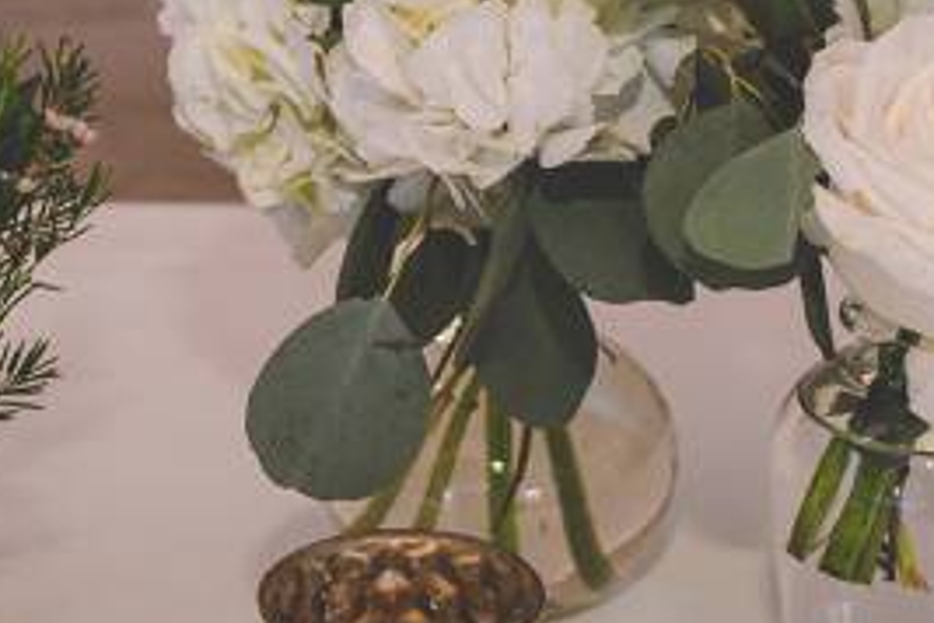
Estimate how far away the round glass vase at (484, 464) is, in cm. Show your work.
Opposite edges: (331, 508), (672, 508)
True size ≈ 13.4 cm
Size in the image = 672 - 331 = 341 px
Focal length ≈ 2190 px
Distance from the camera = focal length · true size / size in the image = 2190 · 13.4 / 341 = 86.1 cm
